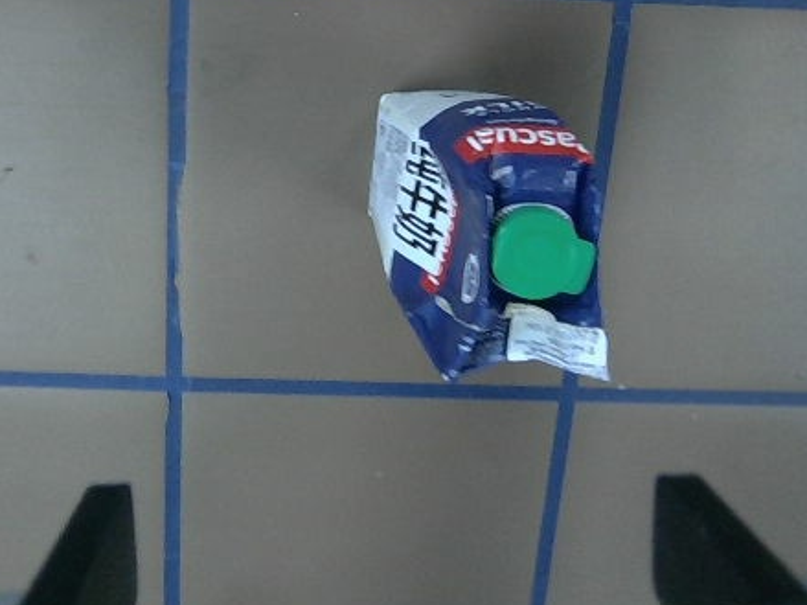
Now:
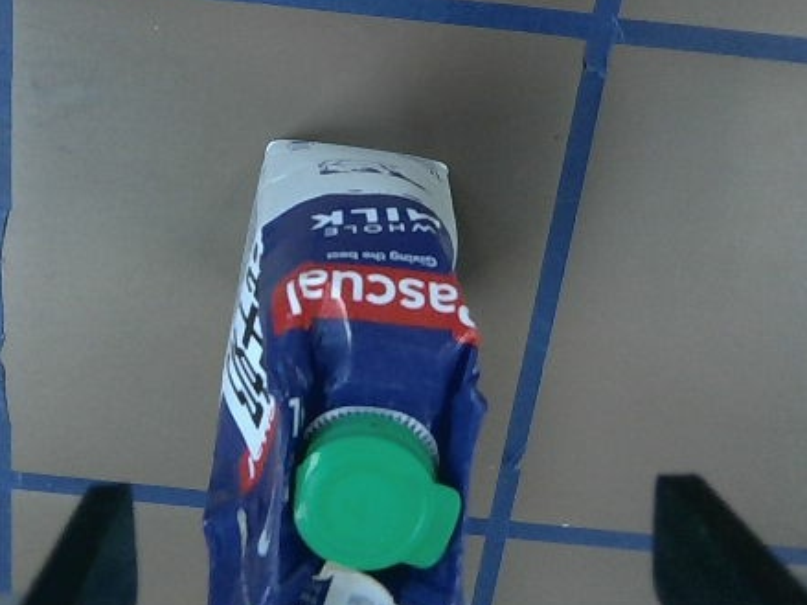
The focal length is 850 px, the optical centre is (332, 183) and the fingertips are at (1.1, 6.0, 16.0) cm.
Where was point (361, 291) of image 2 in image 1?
[515, 137]
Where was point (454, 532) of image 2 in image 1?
[592, 269]
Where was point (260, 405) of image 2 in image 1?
[434, 241]
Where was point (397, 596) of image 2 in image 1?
[558, 316]
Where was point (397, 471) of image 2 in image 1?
[554, 232]
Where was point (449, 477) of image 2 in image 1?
[585, 237]
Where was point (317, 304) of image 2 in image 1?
[490, 145]
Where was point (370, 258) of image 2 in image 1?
[515, 121]
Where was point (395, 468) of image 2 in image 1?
[553, 231]
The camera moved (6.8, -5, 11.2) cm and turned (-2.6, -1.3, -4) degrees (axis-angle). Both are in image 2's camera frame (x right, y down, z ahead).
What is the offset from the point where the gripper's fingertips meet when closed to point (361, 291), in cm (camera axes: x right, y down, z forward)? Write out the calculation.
In image 1: (515, 137)
Lens distortion: small
Corrected for the turn = (515, 137) rotated by (2.6, 1.3, 4) degrees = (540, 112)
Parallax in x = 540 − 361 = 179 px
Pixels from centre = 540 − 332 = 208 px
Depth = (focal length × move right − pixels from centre × move ahead) ÷ parallax = (850 × 6.8 − 208 × 11.2) ÷ 179 = (5780 − 2329.6) ÷ 179 = 3450.4 ÷ 179 = 19.3 cm
Right of the camera = (x − centre x) × depth ÷ focal length = (361 − 332) × 19.3 ÷ 850 = 0.7 cm
Down from the camera = (y − centre y) × depth ÷ focal length = (291 − 183) × 19.3 ÷ 850 = 2.5 cm
Offset = (right, down, depth) − fingertips = (0.7, 2.5, 19.3) − (1.1, 6.0, 16.0) = (-0.4, -3.5, 3.3) cm
If I closed now, would that point be between the fingertips? no
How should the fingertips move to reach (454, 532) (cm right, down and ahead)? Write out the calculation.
In image 1: (592, 269)
Lens distortion: small
Corrected for the turn = (592, 269) rotated by (2.6, 1.3, 4) degrees = (607, 249)
Parallax in y = 249 − 532 = -283 px
Pixels from centre = 249 − 183 = 66 px
Depth = (focal length × move down − pixels from centre × move ahead) ÷ parallax = (850 × (-5) − 66 × 11.2) ÷ (-283) = (-4250 − 739.2) ÷ (-283) = -4989.2 ÷ (-283) = 17.6 cm
Right of the camera = (x − centre x) × depth ÷ focal length = (454 − 332) × 17.6 ÷ 850 = 2.5 cm
Down from the camera = (y − centre y) × depth ÷ focal length = (532 − 183) × 17.6 ÷ 850 = 7.2 cm
Offset = (right, down, depth) − fingertips = (2.5, 7.2, 17.6) − (1.1, 6.0, 16.0) = (1.4, 1.2, 1.6) cm
If I closed now, would that point be between the fingertips? no
